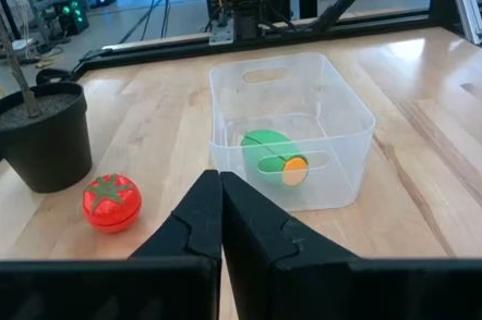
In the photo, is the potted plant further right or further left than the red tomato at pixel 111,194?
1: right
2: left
2

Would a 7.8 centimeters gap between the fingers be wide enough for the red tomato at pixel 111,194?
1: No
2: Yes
2

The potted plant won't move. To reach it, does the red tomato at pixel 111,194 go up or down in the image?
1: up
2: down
1

